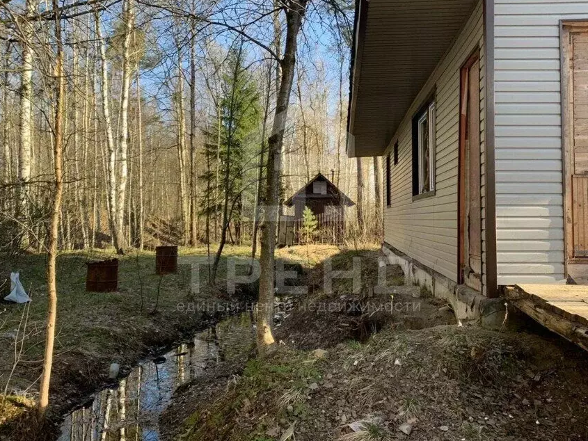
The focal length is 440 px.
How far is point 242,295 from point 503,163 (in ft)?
28.2

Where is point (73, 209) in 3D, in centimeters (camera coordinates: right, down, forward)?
(-591, -31, 1178)

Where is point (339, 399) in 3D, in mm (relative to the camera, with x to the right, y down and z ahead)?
(369, 1455, 3597)

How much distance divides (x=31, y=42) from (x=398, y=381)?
4283 mm

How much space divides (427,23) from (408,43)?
558 millimetres

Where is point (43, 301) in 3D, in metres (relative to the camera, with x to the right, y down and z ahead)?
(-4.56, 1.47, 8.06)

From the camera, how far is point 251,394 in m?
3.99

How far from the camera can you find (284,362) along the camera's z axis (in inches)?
173

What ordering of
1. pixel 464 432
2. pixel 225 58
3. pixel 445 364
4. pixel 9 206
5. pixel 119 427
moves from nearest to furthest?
pixel 464 432 < pixel 445 364 < pixel 119 427 < pixel 225 58 < pixel 9 206

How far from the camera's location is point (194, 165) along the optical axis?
63.7 feet

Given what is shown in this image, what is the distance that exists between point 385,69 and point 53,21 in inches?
181

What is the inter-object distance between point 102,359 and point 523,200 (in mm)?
5691

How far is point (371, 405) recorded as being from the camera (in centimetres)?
344

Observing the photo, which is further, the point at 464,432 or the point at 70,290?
the point at 70,290

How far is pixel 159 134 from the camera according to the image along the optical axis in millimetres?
28512

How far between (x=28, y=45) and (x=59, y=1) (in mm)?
841

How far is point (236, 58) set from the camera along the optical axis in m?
6.47

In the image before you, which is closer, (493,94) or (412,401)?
(412,401)

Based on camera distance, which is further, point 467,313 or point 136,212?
point 136,212

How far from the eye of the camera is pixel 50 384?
16.8ft

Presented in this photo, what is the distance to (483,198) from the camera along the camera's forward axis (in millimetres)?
4428

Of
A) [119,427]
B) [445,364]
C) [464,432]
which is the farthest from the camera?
[119,427]

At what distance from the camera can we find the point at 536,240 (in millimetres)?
4261
